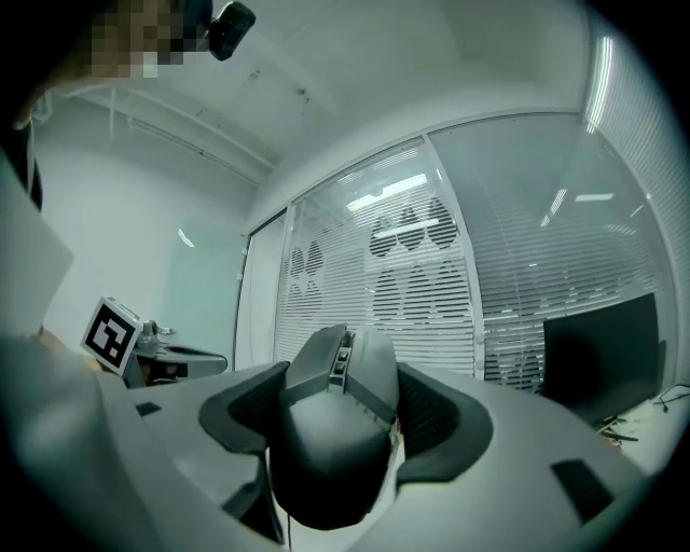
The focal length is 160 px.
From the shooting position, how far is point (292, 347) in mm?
1041

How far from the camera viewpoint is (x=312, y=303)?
3.432 feet

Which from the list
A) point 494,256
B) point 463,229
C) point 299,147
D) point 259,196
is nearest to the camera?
point 494,256

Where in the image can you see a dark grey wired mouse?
(335, 425)

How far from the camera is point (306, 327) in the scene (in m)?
1.025

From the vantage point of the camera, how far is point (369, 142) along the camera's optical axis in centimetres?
100.2

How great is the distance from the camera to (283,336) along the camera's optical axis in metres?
1.122

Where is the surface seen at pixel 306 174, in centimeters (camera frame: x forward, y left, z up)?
(136.4, 36.1, 99.4)

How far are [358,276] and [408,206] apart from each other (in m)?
0.467

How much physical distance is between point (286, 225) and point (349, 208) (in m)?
0.632

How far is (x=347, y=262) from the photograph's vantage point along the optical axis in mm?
953

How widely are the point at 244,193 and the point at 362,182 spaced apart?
73.40 inches

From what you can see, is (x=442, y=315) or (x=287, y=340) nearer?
(x=442, y=315)

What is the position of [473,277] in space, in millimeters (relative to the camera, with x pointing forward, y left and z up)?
(519, -484, 5)

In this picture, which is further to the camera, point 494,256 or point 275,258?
point 275,258

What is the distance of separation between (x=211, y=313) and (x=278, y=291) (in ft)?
3.176

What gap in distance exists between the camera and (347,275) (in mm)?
936

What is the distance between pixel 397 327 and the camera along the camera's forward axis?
0.710 m
